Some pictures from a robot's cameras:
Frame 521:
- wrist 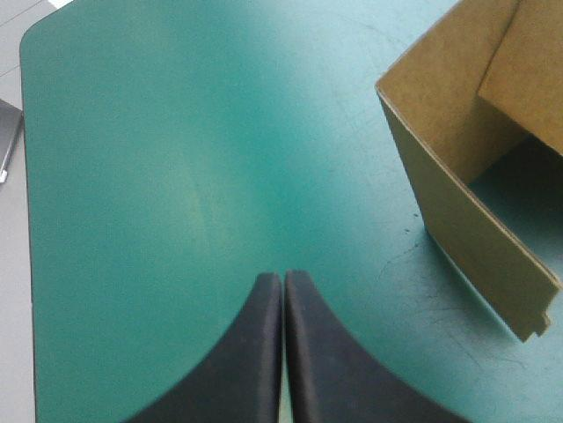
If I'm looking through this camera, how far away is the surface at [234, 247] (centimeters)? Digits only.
38.6
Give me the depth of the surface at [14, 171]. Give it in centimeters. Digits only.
166.5
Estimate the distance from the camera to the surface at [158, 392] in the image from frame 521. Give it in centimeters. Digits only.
36.3
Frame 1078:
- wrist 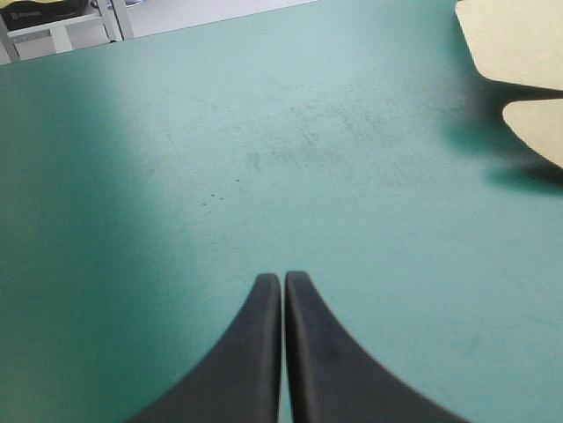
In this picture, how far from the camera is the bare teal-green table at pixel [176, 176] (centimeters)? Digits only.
43.7
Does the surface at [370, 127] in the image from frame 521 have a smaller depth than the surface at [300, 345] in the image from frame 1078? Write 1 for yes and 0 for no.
0
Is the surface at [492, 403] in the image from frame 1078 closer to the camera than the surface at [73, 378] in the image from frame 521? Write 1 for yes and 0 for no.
1
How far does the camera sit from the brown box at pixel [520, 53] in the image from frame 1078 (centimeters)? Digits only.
45.3
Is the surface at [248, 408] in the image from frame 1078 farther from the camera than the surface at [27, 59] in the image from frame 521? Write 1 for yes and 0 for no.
0
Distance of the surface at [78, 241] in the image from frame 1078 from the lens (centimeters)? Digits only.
37.7
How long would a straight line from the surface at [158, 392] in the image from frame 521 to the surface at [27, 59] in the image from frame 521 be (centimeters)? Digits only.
46.6
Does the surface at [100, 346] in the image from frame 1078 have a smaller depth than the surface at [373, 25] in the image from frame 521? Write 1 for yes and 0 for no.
1
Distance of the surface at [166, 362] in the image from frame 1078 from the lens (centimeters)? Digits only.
28.8
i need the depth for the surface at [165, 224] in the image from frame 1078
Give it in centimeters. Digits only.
38.5
